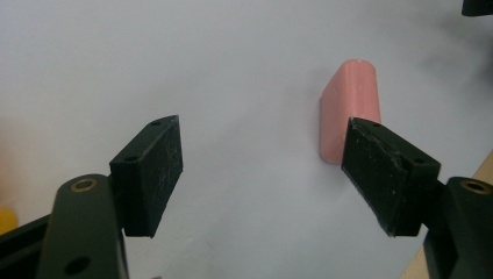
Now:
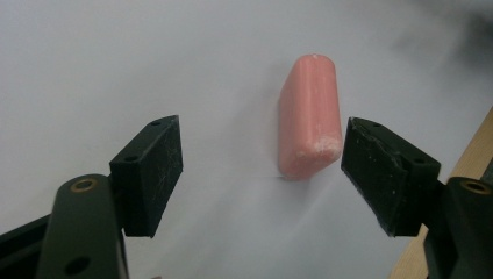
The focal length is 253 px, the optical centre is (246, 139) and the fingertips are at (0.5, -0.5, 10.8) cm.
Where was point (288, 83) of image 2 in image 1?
[333, 82]
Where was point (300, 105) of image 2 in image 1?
[346, 99]
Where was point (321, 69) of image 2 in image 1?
[364, 71]
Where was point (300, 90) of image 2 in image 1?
[346, 86]
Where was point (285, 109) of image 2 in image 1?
[329, 104]
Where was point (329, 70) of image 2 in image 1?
[371, 72]
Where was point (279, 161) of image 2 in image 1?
[320, 148]
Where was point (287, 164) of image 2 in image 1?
[329, 150]
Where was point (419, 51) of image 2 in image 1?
[446, 69]
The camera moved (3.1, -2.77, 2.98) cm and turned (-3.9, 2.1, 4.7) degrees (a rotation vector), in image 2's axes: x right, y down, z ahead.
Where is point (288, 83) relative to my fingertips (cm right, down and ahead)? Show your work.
Match in image 1: (333, 82)
Lens distortion: small
With the camera's turn undone = (333, 82) rotated by (3.9, -2.1, -4.7) degrees = (319, 58)
Shift in x = 319 − 288 = 31 px
Pixels from centre = 319 − 246 = 73 px
Depth = (focal length × move right − pixels from centre × move ahead) ÷ shift = (253 × 3.1 − 73 × 2.98) ÷ 31 = (784.3 − 217.54) ÷ 31 = 566.76 ÷ 31 = 18.3 cm
Right of the camera = (x − centre x) × depth ÷ focal length = (288 − 246) × 18.3 ÷ 253 = 3.0 cm
Down from the camera = (y − centre y) × depth ÷ focal length = (83 − 139) × 18.3 ÷ 253 = -4.1 cm
Offset = (right, down, depth) − fingertips = (3.0, -4.1, 18.3) − (0.5, -0.5, 10.8) = (2.5, -3.6, 7.5) cm
Would closing now pinch that exact spot? no
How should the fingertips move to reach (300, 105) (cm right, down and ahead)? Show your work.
Match in image 1: (346, 99)
Lens distortion: small
With the camera's turn undone = (346, 99) rotated by (3.9, -2.1, -4.7) degrees = (332, 74)
Shift in x = 332 − 300 = 32 px
Pixels from centre = 332 − 246 = 86 px
Depth = (focal length × move right − pixels from centre × move ahead) ÷ shift = (253 × 3.1 − 86 × 2.98) ÷ 32 = (784.3 − 256.28) ÷ 32 = 528.02 ÷ 32 = 16.5 cm
Right of the camera = (x − centre x) × depth ÷ focal length = (300 − 246) × 16.5 ÷ 253 = 3.5 cm
Down from the camera = (y − centre y) × depth ÷ focal length = (105 − 139) × 16.5 ÷ 253 = -2.2 cm
Offset = (right, down, depth) − fingertips = (3.5, -2.2, 16.5) − (0.5, -0.5, 10.8) = (3.0, -1.7, 5.7) cm
Would closing now pinch that exact spot? no
